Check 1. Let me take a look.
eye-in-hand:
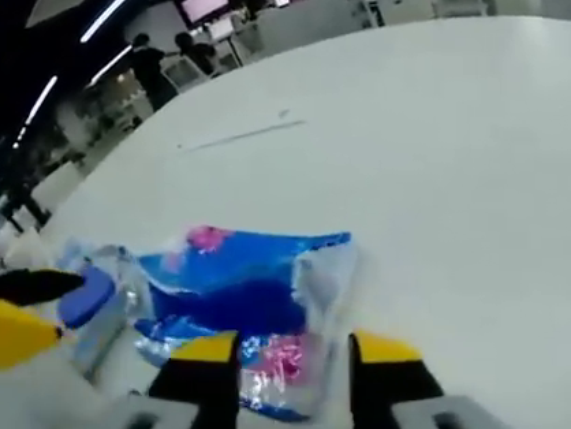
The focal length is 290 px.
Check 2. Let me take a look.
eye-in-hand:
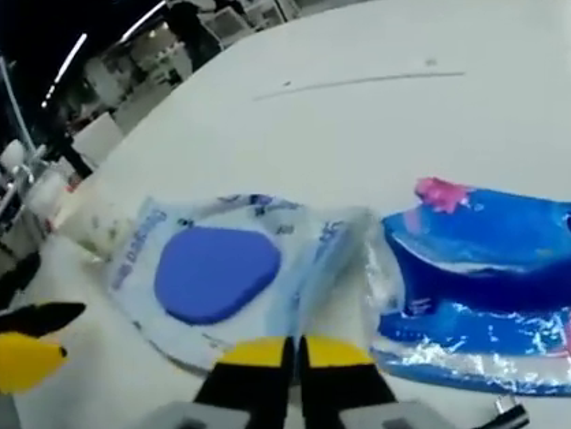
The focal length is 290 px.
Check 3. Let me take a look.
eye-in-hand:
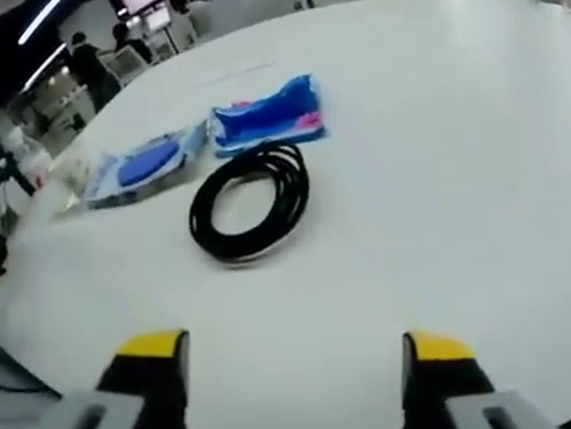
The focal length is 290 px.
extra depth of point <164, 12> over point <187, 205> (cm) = 240.7
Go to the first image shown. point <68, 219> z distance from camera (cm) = 49.4
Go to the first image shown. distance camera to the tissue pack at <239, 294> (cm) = 13.2
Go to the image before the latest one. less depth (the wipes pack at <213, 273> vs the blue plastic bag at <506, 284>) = blue plastic bag
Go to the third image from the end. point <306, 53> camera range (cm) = 68.6
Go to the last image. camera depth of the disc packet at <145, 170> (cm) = 33.3
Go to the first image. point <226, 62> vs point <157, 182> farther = point <226, 62>
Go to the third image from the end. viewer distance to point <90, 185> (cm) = 61.3
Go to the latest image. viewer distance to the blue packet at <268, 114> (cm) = 31.1
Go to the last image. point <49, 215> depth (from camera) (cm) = 42.8
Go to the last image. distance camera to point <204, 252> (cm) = 22.8
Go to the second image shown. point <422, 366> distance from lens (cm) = 10.2
